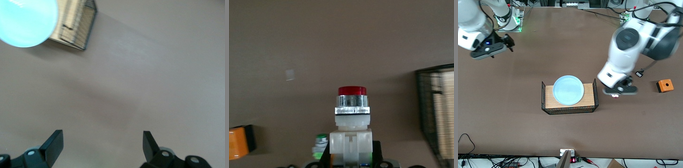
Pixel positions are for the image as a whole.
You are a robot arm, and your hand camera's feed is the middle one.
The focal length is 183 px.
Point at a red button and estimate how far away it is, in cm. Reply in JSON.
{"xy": [352, 109], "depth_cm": 13.9}
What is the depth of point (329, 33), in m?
0.488
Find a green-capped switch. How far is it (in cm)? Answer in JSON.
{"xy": [319, 145], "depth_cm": 48.4}
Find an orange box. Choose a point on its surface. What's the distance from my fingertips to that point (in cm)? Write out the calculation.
Where the fingertips would meet: at (354, 151), depth ≈ 16.4 cm
Orange box: at (232, 142), depth ≈ 47.9 cm
Ahead = object depth − fingertip depth = 47.9 − 16.4 = 31.5 cm
Right of the fingertips ≈ -34.3 cm
Down from the fingertips ≈ 9.6 cm
Total distance = √(ahead² + right² + down²) = √(31.5² + (-34.3)² + 9.6²) = 47.5 cm
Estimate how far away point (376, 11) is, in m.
0.466
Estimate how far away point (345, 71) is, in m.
0.487
